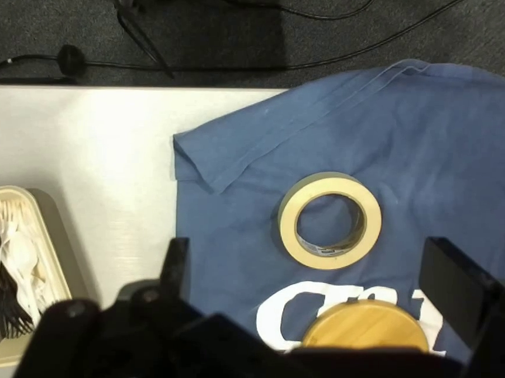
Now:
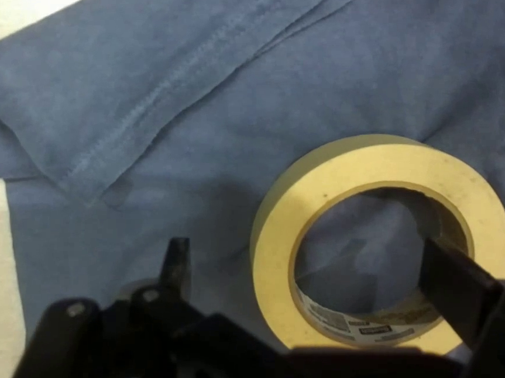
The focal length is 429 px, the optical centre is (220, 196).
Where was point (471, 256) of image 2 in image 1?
[365, 221]
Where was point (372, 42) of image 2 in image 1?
[333, 137]
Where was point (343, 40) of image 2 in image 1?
[322, 135]
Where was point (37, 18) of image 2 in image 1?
[202, 118]
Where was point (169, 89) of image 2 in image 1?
[254, 151]
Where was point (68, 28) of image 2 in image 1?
[220, 128]
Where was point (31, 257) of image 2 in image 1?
[185, 213]
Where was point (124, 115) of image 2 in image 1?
[236, 159]
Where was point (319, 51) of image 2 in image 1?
[312, 139]
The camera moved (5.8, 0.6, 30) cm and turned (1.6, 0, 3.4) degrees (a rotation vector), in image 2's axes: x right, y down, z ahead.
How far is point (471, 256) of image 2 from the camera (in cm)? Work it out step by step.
Same point in image 1: (365, 221)
Lens distortion: small
Corrected for the turn = (365, 221) rotated by (-1.6, 0, -3.4) degrees = (367, 224)
Shift in x = 367 - 471 = -104 px
Pixels from centre = 367 - 220 = 147 px
Depth = (focal length · move right - pixels from centre · move ahead) / shift = (429 · 5.8 - 147 · 30) / (-104) = (2488.2 - 4410) / (-104) = -1921.8 / (-104) = 18.5 cm
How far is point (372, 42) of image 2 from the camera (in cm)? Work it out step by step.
Same point in image 1: (333, 137)
Lens distortion: small
Corrected for the turn = (333, 137) rotated by (-1.6, 0, -3.4) degrees = (329, 143)
Shift in y = 143 - 42 = 101 px
Pixels from centre = 143 - 196 = -53 px
Depth = (focal length · move down - pixels from centre · move ahead) / shift = (429 · 0.6 - (-53) · 30) / 101 = (257.4 - (-1590)) / 101 = 1847.4 / 101 = 18.3 cm
